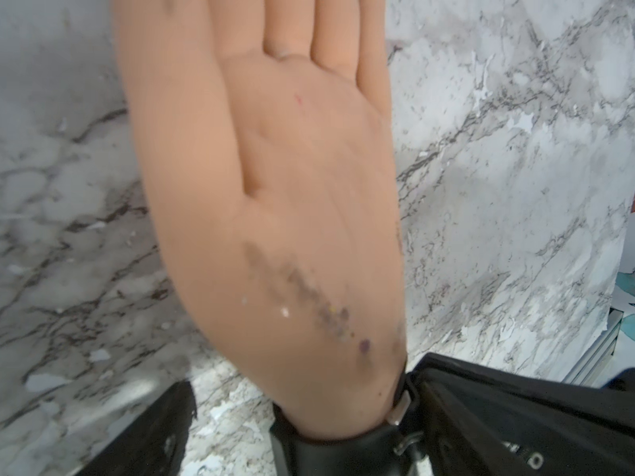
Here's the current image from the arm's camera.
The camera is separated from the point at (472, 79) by 0.145 m.
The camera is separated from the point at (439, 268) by 0.163 m.
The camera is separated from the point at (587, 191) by 0.265 m.
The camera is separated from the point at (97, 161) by 0.069 m.
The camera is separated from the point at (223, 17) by 0.064 m.
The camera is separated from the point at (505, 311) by 0.223 m.
